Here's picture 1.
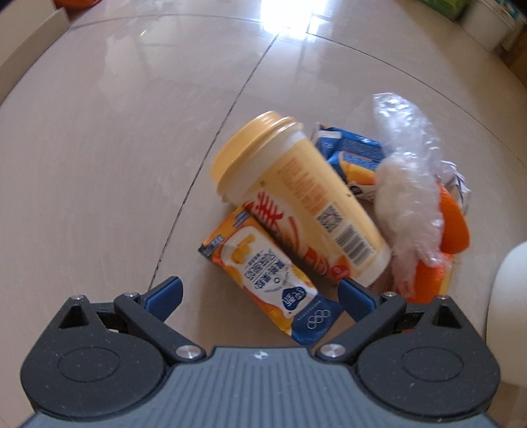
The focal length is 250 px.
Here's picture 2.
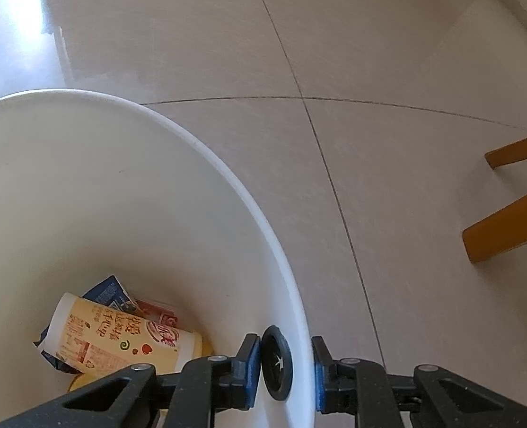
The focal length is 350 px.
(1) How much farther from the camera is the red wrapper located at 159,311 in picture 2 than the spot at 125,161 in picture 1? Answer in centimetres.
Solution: 6.9
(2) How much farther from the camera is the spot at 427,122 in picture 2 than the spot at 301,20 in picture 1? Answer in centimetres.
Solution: 28.8
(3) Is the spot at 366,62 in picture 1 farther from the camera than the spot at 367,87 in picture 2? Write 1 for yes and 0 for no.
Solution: 0
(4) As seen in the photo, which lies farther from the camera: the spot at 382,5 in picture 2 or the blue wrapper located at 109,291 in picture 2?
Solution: spot at 382,5 in picture 2
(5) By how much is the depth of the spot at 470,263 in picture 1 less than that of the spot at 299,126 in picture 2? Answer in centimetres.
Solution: 29.5
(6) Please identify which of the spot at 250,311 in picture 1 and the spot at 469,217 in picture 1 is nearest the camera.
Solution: spot at 250,311 in picture 1
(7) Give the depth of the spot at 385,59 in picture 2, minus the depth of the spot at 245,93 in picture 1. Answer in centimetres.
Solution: 40.4
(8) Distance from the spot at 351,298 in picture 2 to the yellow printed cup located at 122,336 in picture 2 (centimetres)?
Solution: 26.8
